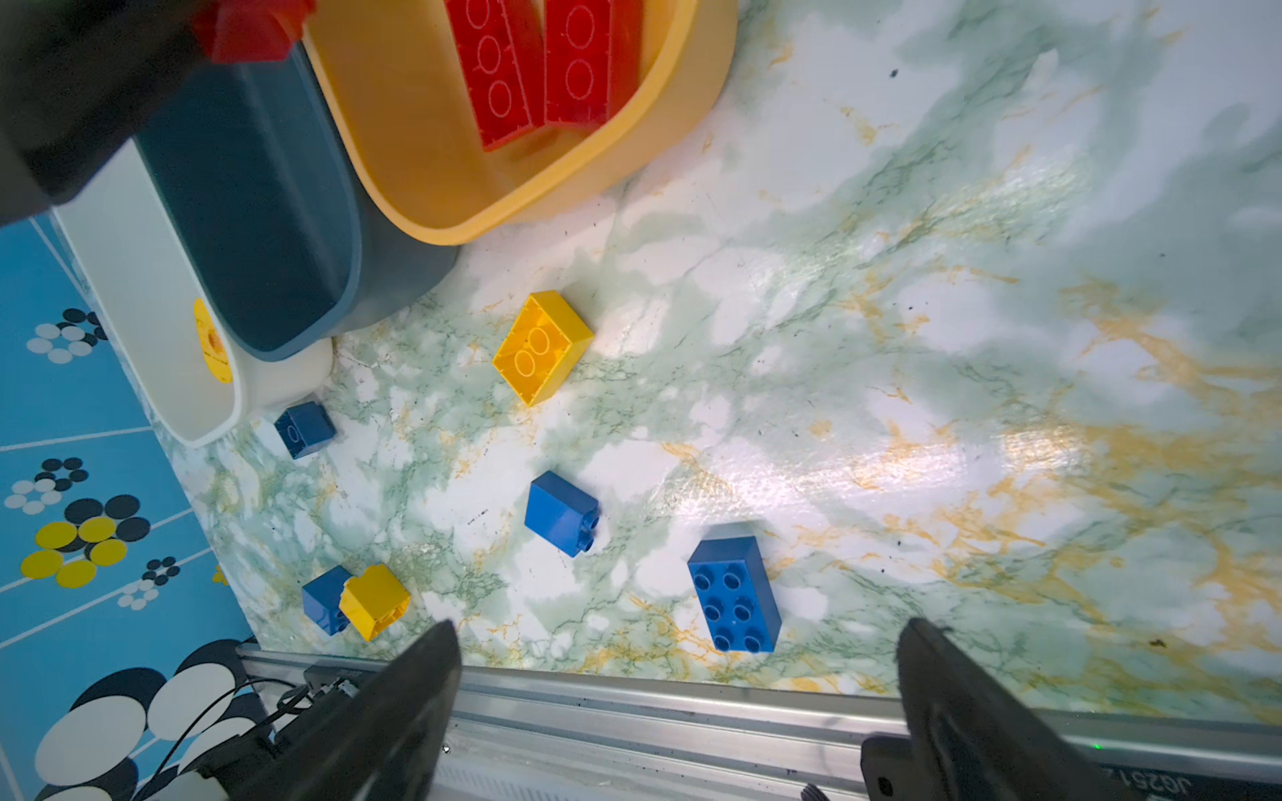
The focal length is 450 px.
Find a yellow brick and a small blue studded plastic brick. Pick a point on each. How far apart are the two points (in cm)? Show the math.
Yellow brick: at (549, 338), depth ≈ 22.1 cm
Small blue studded plastic brick: at (728, 569), depth ≈ 21.3 cm
Gap across the image ≈ 13.5 cm
Depth gap = 22.1 - 21.3 = 0.8 cm
Distance = sqrt(gap across the image^2 + depth gap^2) = sqrt(13.5^2 + 0.8^2) = 13.5 cm
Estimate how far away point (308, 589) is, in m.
0.400
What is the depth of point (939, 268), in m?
0.164
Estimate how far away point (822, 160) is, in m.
0.170
